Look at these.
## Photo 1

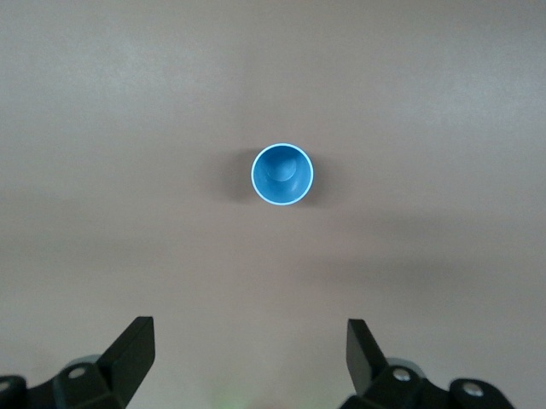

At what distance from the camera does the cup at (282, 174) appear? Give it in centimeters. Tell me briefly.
Around 51.6cm.

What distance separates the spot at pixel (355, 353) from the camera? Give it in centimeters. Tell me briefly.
Approximately 13.2cm.

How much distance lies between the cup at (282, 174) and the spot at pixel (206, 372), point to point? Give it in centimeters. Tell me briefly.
That's roughly 39.1cm.

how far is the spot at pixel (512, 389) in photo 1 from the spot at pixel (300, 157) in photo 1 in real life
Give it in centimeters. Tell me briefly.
Straight line: 59.0cm.

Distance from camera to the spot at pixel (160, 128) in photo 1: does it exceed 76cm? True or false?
False.

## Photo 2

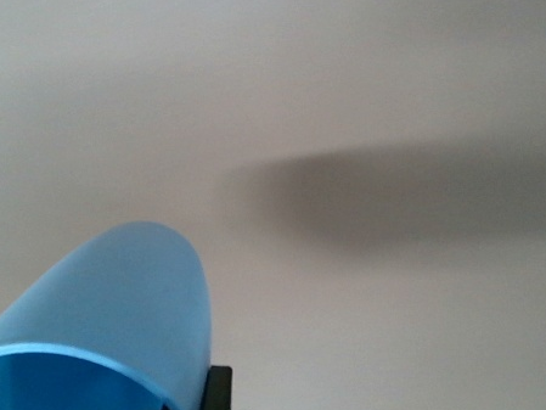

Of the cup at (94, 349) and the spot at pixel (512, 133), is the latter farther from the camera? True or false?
True.

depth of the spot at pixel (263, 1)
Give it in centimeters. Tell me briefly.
Its depth is about 24.6cm.

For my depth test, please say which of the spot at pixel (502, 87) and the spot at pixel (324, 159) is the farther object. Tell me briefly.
That would be the spot at pixel (324, 159).

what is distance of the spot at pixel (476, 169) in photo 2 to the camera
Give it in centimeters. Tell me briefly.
The depth is 26.4cm.

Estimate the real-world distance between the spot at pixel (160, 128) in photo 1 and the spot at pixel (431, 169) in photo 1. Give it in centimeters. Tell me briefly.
The distance is about 42.5cm.

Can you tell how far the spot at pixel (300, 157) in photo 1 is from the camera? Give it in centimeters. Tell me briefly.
About 48.1cm.

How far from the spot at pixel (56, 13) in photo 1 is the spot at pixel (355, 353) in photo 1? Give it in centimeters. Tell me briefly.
Just about 58.4cm.

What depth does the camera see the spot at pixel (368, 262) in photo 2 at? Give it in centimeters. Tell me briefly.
Estimated at 30.8cm.

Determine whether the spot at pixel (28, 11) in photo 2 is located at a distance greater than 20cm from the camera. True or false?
True.

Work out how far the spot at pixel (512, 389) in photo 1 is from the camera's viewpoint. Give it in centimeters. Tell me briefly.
About 60.8cm.

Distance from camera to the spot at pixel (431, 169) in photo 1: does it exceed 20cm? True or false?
True.

